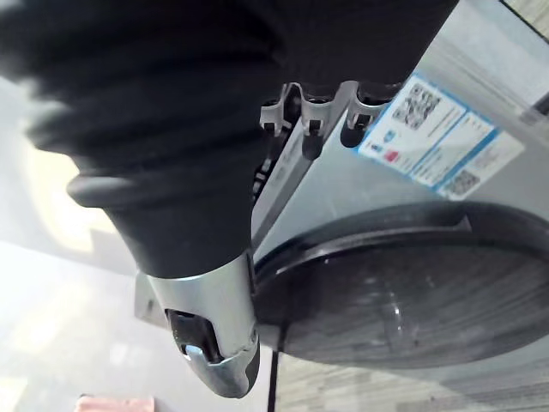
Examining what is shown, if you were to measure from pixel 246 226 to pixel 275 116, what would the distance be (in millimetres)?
97

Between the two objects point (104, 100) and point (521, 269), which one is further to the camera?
point (521, 269)

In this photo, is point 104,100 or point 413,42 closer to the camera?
point 104,100

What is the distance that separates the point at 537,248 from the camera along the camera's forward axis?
0.24 m

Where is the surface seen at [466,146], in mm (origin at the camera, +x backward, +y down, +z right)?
(-201, -53, 156)

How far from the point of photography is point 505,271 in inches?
10.12

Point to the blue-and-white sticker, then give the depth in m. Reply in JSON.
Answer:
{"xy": [437, 132], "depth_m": 0.196}

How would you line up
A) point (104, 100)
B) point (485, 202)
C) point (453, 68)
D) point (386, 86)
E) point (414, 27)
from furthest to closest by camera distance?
point (485, 202) → point (453, 68) → point (386, 86) → point (414, 27) → point (104, 100)

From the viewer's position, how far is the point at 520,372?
1.798 feet

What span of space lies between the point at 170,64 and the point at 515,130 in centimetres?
26.0

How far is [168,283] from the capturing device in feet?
0.18

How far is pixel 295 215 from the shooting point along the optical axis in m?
0.27

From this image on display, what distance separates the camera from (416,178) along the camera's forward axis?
0.735ft

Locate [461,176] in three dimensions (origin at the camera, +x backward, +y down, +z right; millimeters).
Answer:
(-218, -32, 164)

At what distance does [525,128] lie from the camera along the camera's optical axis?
194 mm

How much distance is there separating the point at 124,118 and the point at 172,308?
0.04m

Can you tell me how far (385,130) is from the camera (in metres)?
0.20

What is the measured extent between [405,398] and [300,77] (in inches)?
39.50
